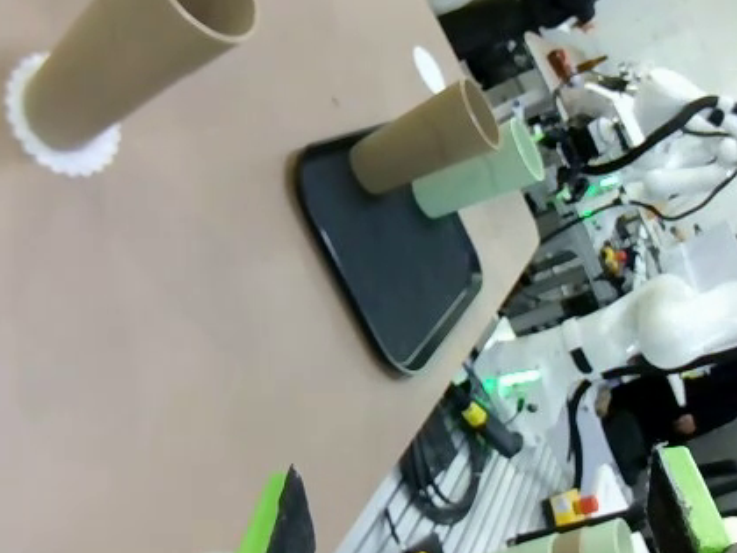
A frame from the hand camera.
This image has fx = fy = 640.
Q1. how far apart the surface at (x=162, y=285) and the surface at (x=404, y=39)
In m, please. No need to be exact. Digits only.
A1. 0.74

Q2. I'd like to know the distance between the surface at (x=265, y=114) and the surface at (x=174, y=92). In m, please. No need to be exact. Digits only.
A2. 0.12

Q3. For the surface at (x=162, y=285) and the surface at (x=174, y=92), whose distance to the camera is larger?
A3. surface at (x=174, y=92)

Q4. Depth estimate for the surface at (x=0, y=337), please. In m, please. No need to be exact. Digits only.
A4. 0.32

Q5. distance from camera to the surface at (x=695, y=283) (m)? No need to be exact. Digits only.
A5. 2.40

